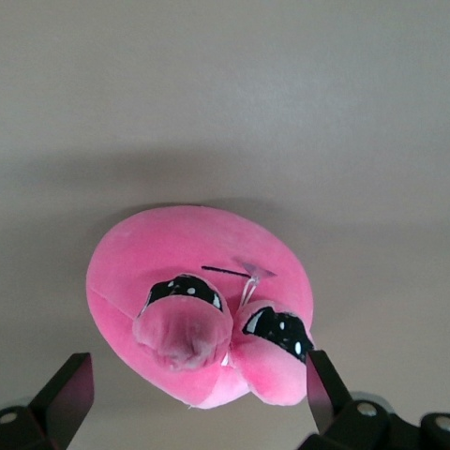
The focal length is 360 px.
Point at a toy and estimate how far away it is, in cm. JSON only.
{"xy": [200, 297], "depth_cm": 19.8}
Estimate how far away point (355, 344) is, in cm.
39.0
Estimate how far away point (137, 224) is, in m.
0.272
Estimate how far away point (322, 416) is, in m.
0.125
